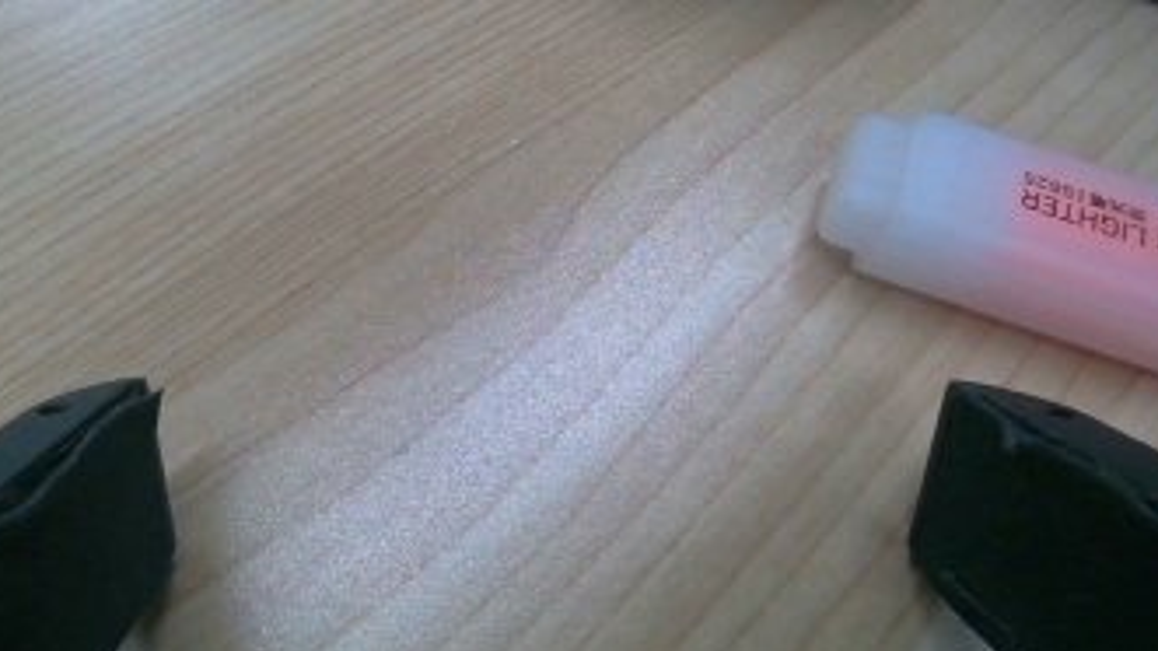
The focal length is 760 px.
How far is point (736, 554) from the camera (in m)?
0.096
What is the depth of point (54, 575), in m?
0.065
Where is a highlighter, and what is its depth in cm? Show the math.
Position in the image: (1044, 225)
Edges: (1018, 326), (1073, 160)
Size in the image = √((1073 - 1018)² + (326 - 160)²) = 175 px
Physical size ≈ 2.3 cm
Depth = focal length × physical size / size in the image = 760 × 2.3 / 175 = 10.0 cm
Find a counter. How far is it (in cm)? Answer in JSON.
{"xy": [453, 351], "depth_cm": 10.6}
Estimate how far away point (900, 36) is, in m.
0.132
